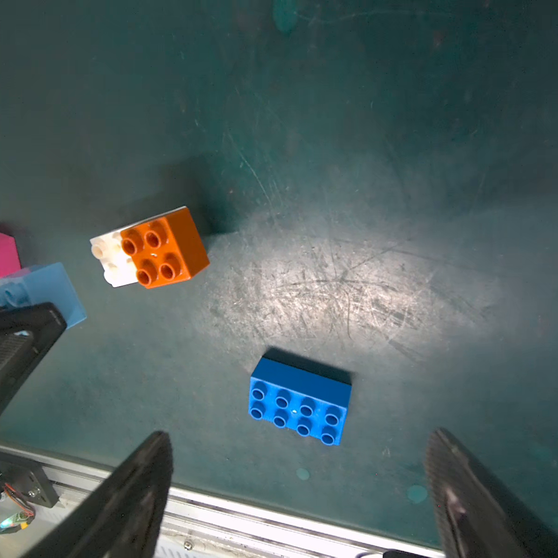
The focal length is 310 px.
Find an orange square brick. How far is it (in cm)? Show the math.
Position in the image: (164, 249)
Edges: (133, 264), (199, 237)
Size in pixels = sqrt((199 - 133)^2 + (264 - 237)^2) = 71 px
Actual size ≈ 3.7 cm
Distance = focal length * actual size / size in pixels = 310 * 3.7 / 71 = 16.2 cm
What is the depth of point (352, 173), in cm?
15.7
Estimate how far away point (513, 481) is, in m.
0.196
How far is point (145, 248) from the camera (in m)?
0.163
